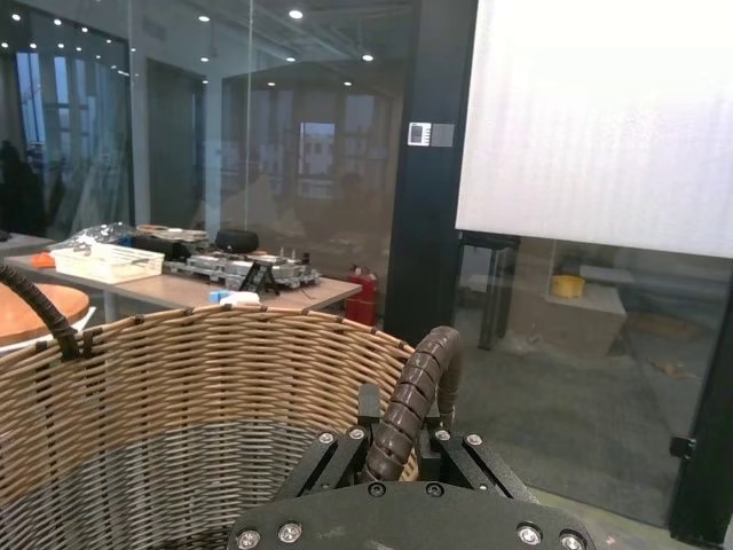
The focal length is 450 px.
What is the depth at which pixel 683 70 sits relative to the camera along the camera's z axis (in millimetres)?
1349

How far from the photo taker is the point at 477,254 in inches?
68.46

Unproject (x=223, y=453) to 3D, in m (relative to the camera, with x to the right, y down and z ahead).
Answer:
(-0.136, 0.168, 0.430)

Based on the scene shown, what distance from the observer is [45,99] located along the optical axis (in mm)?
3236

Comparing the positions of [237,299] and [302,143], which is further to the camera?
[302,143]

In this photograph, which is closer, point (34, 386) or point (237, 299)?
point (34, 386)

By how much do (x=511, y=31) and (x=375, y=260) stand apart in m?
1.04

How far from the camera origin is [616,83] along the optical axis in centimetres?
142.8

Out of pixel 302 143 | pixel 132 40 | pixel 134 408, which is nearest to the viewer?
pixel 134 408

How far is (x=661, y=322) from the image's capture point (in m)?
1.53

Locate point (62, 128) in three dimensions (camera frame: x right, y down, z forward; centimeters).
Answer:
(-219.9, -107.4, 323.5)

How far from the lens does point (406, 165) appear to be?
1777mm

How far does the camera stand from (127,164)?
3.05 m

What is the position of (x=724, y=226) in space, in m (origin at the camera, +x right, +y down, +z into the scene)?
(1.106, -0.158, 1.382)

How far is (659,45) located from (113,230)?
2210 mm

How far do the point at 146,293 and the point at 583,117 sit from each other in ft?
5.23

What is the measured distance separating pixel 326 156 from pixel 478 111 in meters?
0.83

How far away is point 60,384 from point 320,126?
2053 mm

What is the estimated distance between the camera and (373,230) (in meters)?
2.09

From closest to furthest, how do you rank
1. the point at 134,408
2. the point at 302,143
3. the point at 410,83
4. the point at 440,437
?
the point at 440,437 < the point at 134,408 < the point at 410,83 < the point at 302,143

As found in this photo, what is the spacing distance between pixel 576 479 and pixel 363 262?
1.24 meters

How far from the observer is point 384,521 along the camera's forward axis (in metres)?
0.11

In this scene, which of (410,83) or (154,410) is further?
(410,83)
